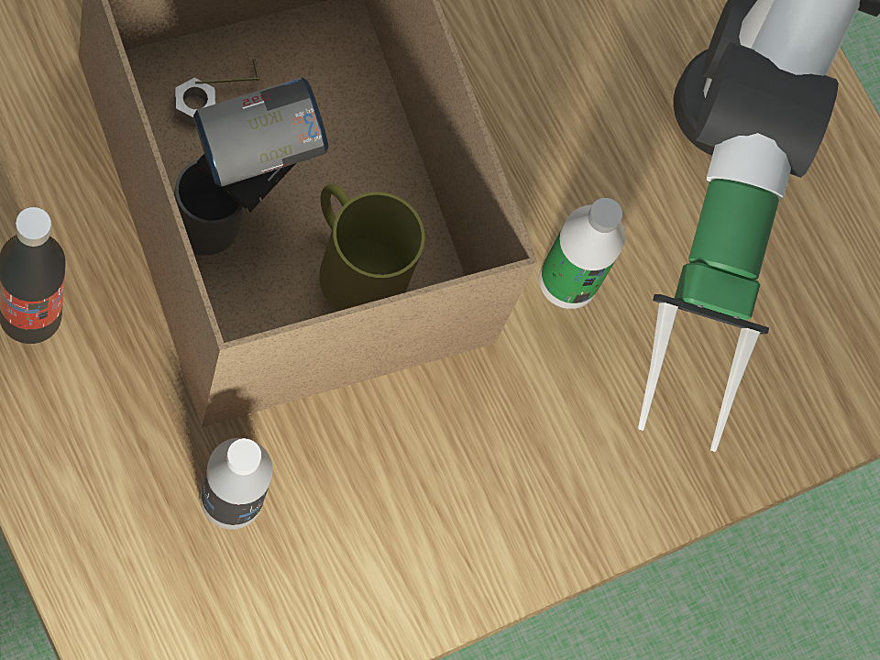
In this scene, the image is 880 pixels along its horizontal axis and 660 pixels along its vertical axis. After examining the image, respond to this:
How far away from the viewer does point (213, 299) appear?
101.09 inches

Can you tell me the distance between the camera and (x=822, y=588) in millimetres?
3377

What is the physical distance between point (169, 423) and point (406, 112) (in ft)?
1.32

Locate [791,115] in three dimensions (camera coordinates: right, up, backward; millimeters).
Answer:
(294, 179, -2230)

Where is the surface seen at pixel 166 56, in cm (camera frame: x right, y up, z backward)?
(-27.2, 27.2, -264.7)

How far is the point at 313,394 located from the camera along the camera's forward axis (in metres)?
2.55

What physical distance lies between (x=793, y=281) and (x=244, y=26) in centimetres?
60.7

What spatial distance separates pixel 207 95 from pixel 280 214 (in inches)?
5.39

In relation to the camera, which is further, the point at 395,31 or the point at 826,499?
the point at 826,499

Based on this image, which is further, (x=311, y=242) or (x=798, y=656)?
(x=798, y=656)

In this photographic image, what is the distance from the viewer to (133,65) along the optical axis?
263.8cm

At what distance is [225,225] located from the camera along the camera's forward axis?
99.18 inches

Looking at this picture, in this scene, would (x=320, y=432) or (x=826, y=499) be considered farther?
(x=826, y=499)

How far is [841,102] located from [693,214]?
21.0 centimetres

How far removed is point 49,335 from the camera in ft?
8.29

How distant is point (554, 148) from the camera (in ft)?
8.80

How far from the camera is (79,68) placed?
2631 millimetres
